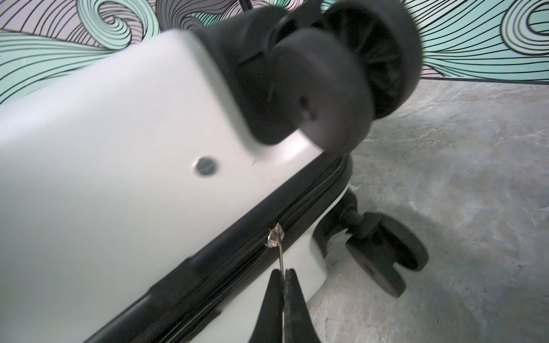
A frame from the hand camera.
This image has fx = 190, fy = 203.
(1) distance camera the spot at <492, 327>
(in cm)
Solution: 17.1 cm
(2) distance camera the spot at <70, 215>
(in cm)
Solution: 8.7 cm
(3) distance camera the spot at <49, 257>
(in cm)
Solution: 8.7 cm
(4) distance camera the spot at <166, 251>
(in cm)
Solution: 10.5 cm
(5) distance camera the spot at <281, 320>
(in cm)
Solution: 6.7 cm
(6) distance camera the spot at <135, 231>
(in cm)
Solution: 9.8 cm
